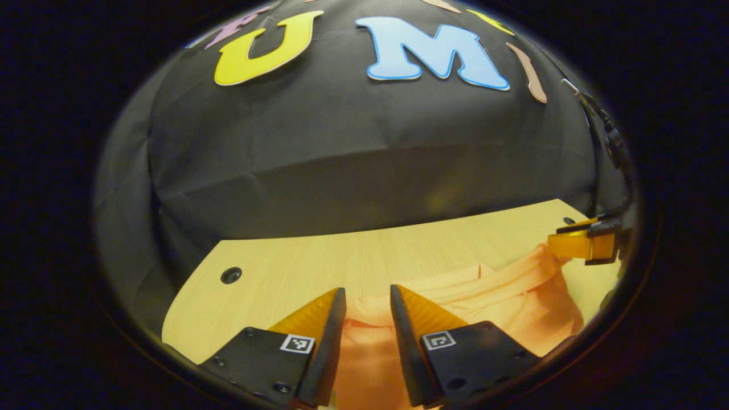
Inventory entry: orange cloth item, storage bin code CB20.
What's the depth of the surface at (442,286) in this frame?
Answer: The camera is 8.4 inches from the surface at (442,286).
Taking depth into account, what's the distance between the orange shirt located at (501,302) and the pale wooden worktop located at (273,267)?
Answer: 14.8 inches
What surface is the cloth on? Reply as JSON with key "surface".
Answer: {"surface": "pale wooden tabletop"}
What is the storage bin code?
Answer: The storage bin code is CB20.
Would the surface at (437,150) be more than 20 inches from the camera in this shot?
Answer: nope
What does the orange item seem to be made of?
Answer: It seems to be made of soft fabric.
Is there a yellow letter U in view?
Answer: Yes, there is a yellow letter U on the dark backdrop.
